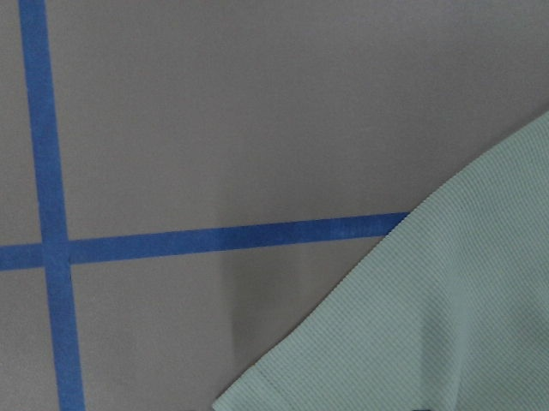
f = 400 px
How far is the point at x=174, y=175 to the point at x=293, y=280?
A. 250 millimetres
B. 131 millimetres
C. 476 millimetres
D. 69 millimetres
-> D. 69 millimetres
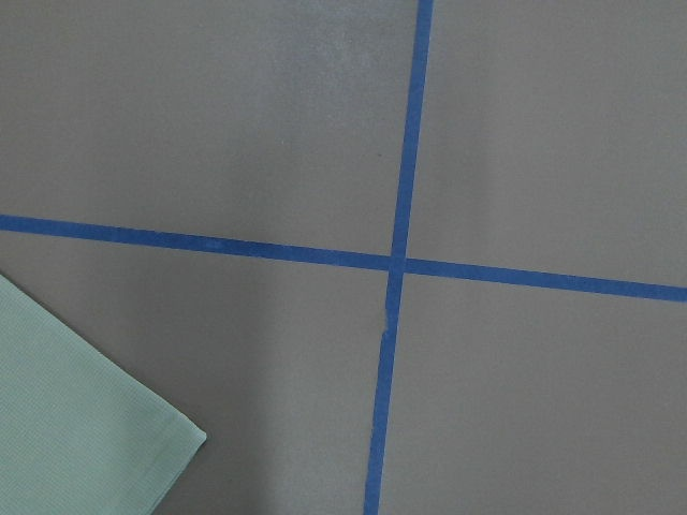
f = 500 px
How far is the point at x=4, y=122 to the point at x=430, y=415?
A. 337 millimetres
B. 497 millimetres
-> A. 337 millimetres
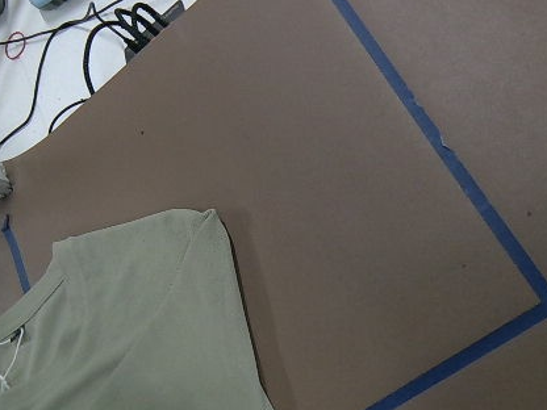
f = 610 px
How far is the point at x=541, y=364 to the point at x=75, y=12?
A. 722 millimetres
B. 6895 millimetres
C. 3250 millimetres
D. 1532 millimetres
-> A. 722 millimetres
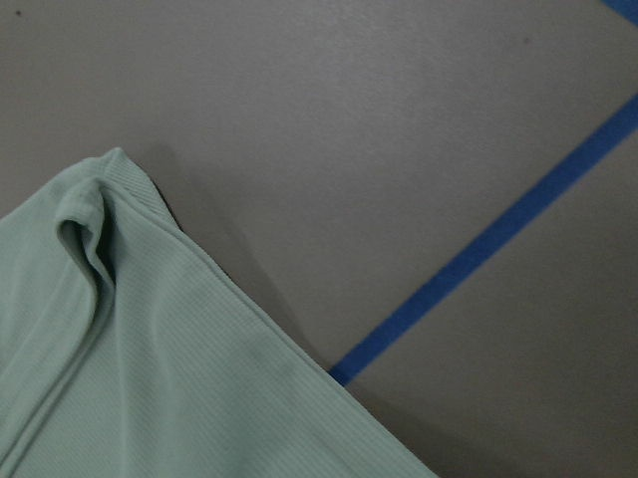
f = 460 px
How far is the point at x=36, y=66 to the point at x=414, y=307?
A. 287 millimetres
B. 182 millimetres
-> A. 287 millimetres
